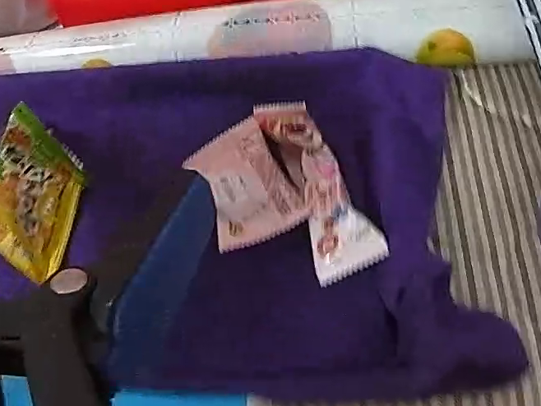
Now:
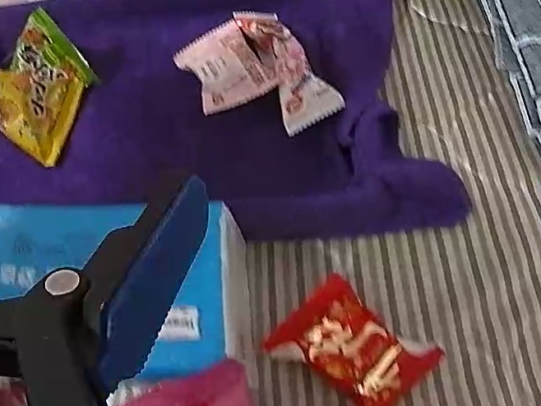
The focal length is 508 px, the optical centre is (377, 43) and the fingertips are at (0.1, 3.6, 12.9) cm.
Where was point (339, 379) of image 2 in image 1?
out of view
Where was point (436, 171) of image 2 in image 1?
[491, 325]
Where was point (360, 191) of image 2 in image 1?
[404, 350]
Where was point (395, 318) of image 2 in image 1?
out of view
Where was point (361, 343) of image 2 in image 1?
out of view
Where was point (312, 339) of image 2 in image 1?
out of view
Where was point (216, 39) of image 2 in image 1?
[233, 144]
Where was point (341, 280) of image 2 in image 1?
out of view
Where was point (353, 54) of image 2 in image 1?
[396, 163]
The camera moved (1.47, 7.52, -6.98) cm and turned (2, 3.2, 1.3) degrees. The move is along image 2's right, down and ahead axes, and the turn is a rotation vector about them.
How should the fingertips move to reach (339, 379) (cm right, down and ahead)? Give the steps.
In image 1: out of view, so can't triangulate
Depth by eye ≈ 19.4 cm
Right of the camera ≈ -1.7 cm
Down from the camera ≈ 15.3 cm
From the fingertips = (right, down, depth) − fingertips = (-1.7, 15.3, 19.4) − (0.1, 3.6, 12.9) = (-1.8, 11.7, 6.5) cm
If I closed now, would that point be between the fingertips? no
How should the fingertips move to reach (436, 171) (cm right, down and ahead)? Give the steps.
In image 1: (491, 325)
Lens distortion: too large to triangulate
Depth by eye ≈ 28.1 cm
Right of the camera ≈ 3.4 cm
Down from the camera ≈ 7.3 cm
From the fingertips = (right, down, depth) − fingertips = (3.4, 7.3, 28.1) − (0.1, 3.6, 12.9) = (3.3, 3.7, 15.2) cm
If I closed now, would that point be between the fingertips? no
